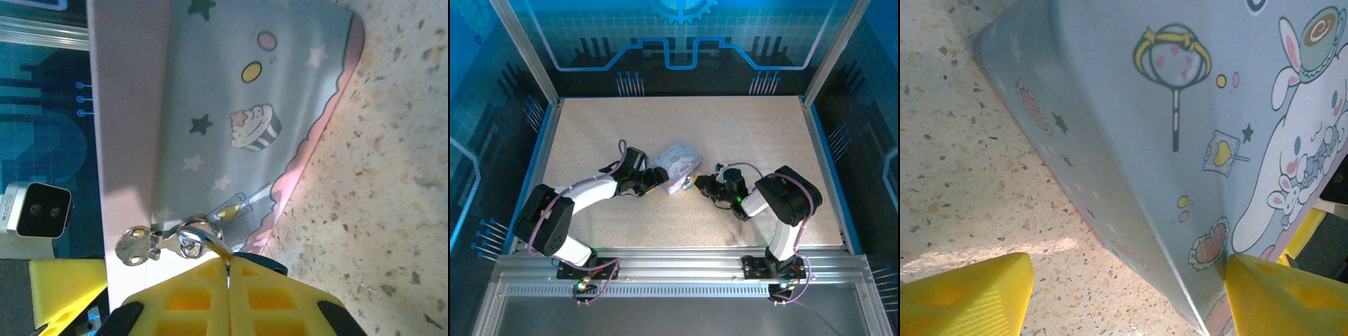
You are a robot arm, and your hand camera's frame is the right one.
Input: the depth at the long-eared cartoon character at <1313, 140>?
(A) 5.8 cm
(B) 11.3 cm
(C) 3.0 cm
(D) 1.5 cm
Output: (B) 11.3 cm
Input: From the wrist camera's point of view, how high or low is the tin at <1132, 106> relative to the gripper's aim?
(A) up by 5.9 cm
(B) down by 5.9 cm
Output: (A) up by 5.9 cm
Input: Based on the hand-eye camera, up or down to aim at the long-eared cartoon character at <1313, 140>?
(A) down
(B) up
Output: (B) up
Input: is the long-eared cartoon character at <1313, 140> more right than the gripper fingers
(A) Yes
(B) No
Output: (A) Yes
